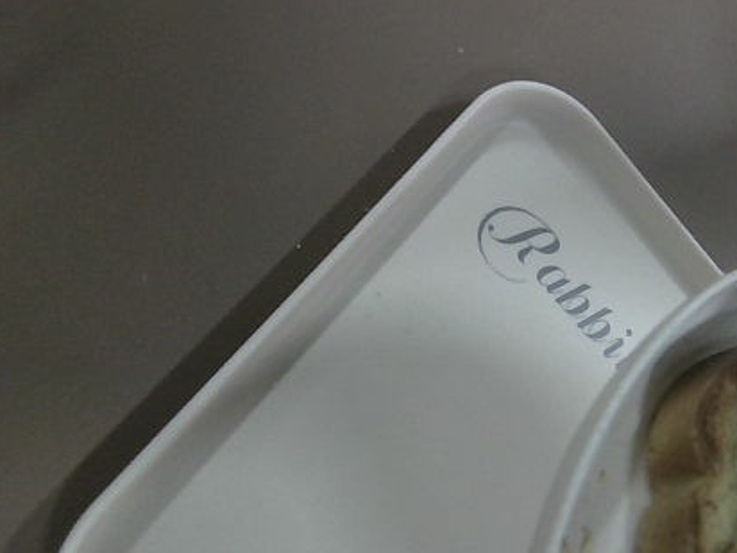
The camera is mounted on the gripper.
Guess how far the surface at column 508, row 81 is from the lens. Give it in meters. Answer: 0.278 m
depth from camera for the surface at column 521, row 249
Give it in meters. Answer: 0.264 m
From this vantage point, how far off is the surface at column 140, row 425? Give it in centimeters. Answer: 20.8 cm
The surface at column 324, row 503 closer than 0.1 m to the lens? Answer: no
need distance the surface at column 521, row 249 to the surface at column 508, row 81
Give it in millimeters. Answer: 59 mm
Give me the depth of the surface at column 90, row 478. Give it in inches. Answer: 7.9 in
